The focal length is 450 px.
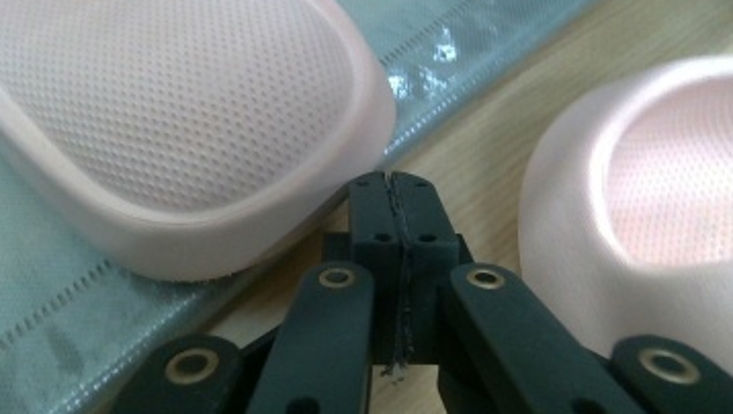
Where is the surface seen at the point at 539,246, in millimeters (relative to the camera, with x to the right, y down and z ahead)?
(40, 9, 104)

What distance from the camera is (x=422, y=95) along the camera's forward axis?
0.14 meters

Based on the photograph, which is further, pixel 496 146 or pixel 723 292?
pixel 496 146

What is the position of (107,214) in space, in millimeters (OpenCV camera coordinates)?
(-53, 2, 89)

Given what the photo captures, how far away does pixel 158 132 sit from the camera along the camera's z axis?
0.10 metres

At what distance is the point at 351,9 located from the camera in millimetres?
153

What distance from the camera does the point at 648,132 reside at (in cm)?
9.8

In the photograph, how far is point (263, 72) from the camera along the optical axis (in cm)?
10.4

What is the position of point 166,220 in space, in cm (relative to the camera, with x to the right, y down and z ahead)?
(-4.0, 0.3, 8.9)

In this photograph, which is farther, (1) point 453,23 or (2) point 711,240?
(1) point 453,23

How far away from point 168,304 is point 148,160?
39 millimetres

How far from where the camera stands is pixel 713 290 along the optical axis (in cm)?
7.2

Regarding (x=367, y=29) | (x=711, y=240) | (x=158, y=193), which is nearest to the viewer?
(x=158, y=193)

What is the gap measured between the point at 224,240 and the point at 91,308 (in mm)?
48

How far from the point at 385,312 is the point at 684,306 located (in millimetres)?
51

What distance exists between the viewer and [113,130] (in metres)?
0.10

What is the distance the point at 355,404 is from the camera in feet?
0.17

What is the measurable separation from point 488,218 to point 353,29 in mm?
63

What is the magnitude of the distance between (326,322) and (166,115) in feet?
0.21

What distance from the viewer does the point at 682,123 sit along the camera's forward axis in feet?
0.33

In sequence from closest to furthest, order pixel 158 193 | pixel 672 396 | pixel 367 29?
pixel 672 396
pixel 158 193
pixel 367 29

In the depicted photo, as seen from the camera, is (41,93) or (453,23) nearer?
(41,93)
